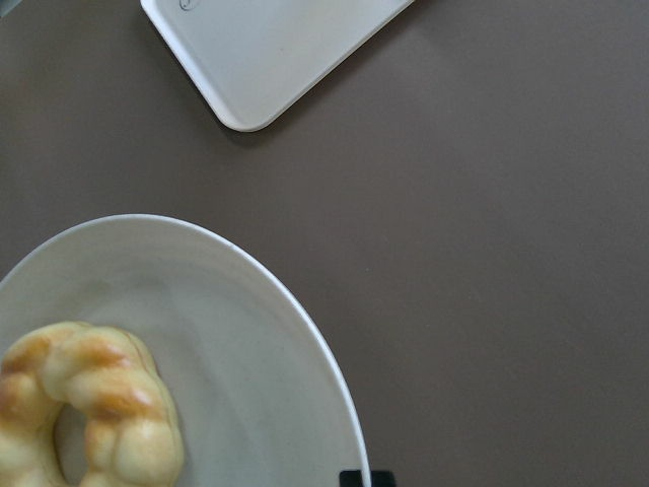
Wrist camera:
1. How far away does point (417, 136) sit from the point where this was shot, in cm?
It's roughly 36 cm from the lens.
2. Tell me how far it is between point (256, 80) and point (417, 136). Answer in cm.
About 15 cm.
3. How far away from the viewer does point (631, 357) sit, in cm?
Its depth is about 29 cm.
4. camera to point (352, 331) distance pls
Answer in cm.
35 cm.
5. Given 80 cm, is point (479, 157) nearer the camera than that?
Yes
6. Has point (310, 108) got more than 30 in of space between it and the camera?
No
